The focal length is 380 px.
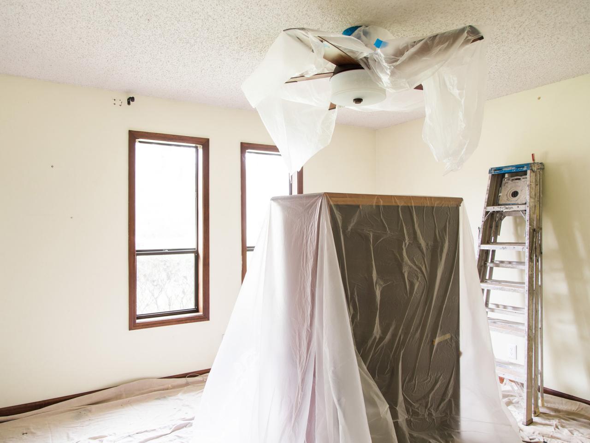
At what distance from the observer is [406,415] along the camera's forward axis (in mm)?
1558

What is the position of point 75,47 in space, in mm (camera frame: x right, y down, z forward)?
(-1236, -981, 2150)

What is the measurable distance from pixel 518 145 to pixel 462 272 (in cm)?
173

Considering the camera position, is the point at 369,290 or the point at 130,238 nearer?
the point at 369,290

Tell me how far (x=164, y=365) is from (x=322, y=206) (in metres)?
2.27

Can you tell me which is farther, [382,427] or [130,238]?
[130,238]

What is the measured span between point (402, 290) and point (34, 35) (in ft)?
7.38

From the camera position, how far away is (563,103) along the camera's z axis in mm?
2674

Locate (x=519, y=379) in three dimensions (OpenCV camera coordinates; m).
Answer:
(1.43, 1.00, 2.43)

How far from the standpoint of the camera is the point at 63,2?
172cm

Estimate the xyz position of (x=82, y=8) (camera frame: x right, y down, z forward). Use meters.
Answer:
(-0.99, -0.98, 1.77)

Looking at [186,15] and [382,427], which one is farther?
[186,15]

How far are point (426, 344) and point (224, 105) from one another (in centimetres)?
250

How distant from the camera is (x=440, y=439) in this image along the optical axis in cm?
161

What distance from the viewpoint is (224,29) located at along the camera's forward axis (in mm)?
1977

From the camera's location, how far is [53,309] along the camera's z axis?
266 centimetres

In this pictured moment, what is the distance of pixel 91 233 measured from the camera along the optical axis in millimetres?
2793

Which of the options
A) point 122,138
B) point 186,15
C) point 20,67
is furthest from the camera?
point 122,138

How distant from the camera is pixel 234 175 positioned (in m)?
3.33

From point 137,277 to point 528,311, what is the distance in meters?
2.81

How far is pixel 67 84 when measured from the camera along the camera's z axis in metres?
2.72

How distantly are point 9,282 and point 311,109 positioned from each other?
2.29 meters

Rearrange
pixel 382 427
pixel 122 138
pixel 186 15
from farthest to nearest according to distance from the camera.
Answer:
1. pixel 122 138
2. pixel 186 15
3. pixel 382 427
